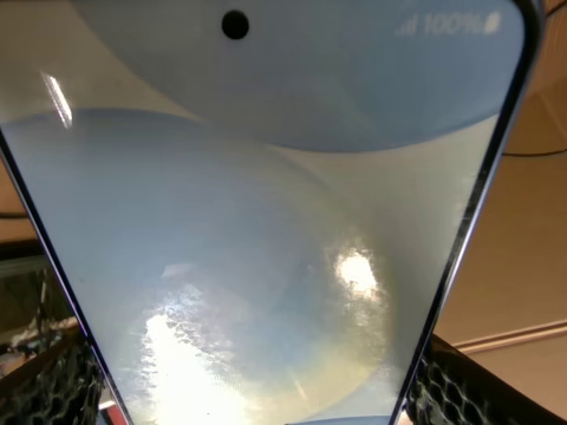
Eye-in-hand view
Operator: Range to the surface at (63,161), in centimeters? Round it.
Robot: 6
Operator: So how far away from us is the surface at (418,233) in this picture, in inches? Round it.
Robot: 3
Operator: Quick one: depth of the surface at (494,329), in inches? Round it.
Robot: 33
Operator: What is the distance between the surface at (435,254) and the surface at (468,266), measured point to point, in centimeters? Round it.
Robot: 86
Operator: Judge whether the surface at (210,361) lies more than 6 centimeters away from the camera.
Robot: Yes.
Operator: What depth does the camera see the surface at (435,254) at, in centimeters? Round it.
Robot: 7
